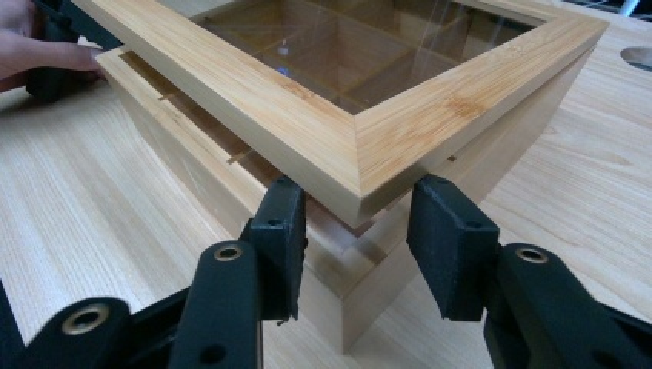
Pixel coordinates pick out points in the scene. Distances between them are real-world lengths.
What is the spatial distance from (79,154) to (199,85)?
20.8cm

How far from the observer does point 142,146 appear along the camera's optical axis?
27.1cm

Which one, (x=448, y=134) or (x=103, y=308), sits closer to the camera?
(x=103, y=308)

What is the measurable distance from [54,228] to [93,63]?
153mm

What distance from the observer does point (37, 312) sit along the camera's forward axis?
0.186 metres

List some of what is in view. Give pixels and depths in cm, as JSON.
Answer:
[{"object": "lifted lid", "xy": [308, 116], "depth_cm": 10.0}]

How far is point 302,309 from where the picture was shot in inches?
6.72

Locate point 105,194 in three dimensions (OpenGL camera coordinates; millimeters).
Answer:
(-159, -8, -240)

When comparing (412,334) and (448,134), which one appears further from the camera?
(412,334)

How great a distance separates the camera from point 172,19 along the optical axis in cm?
17.5

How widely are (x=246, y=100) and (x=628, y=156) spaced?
0.282 metres

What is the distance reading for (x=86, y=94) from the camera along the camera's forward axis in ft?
1.060

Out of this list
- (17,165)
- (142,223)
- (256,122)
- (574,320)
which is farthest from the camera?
(17,165)

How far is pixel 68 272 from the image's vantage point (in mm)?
201

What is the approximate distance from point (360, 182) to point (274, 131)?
0.096 feet

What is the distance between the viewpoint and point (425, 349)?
0.542 ft

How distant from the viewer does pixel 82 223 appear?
0.733 ft

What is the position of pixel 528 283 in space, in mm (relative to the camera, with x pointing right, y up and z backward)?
(37, -18, -60)
